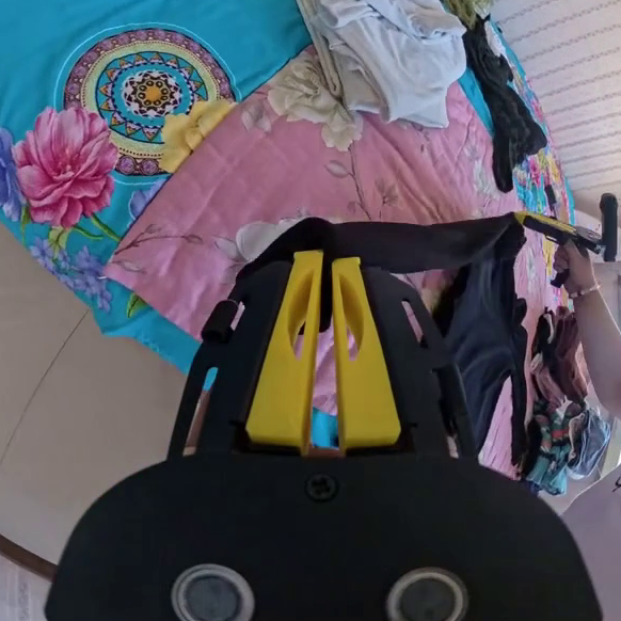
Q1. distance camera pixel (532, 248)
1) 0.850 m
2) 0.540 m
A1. 1) 0.850 m

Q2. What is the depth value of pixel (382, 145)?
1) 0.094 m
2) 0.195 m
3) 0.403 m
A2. 3) 0.403 m

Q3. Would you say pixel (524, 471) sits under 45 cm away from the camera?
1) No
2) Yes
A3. 1) No

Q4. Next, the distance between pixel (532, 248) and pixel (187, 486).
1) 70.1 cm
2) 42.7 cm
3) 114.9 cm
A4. 3) 114.9 cm

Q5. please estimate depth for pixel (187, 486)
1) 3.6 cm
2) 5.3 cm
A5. 2) 5.3 cm

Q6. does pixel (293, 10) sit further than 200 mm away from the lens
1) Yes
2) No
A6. 1) Yes

